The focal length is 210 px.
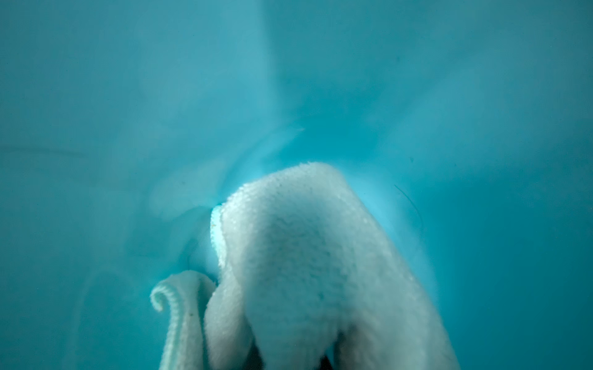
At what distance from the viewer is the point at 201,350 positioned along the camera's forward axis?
0.09 metres

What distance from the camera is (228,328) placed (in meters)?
0.09
